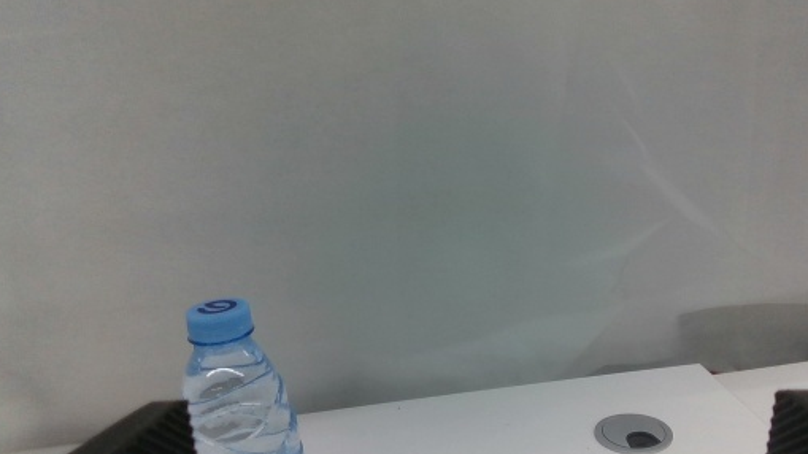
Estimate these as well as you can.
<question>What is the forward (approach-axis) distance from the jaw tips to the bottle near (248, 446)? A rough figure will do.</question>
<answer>8 inches</answer>
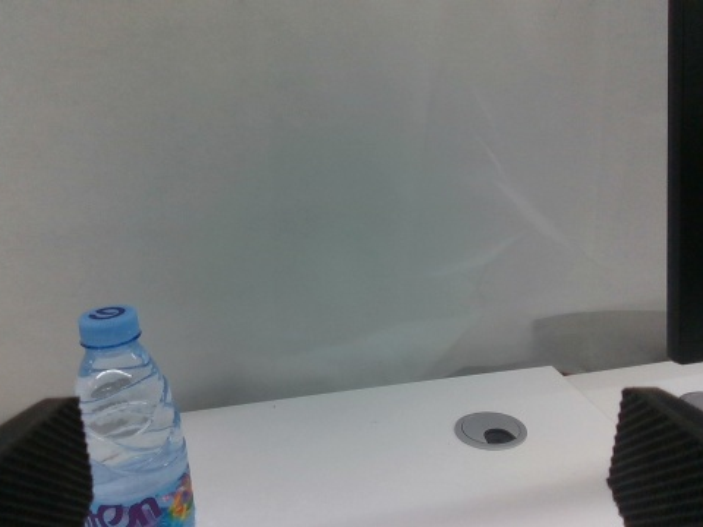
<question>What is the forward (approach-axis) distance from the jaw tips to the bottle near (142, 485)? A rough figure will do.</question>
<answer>8 inches</answer>
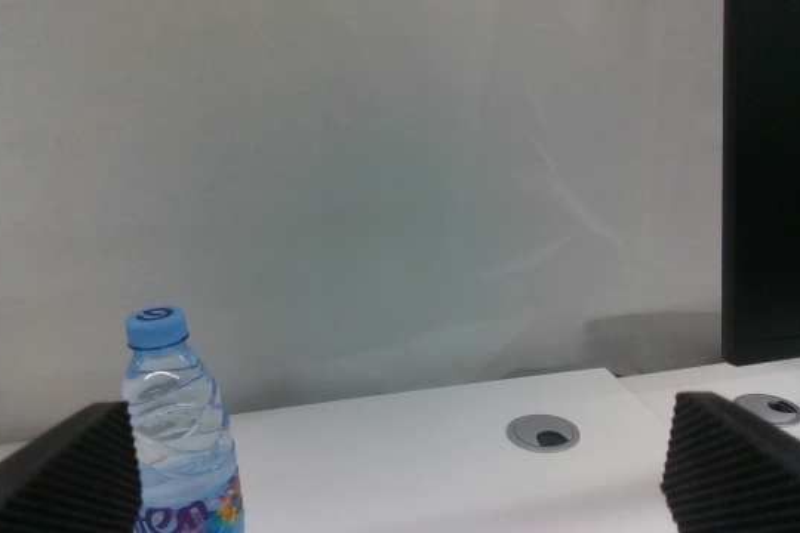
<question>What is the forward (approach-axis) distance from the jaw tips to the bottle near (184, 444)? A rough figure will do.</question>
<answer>8 inches</answer>
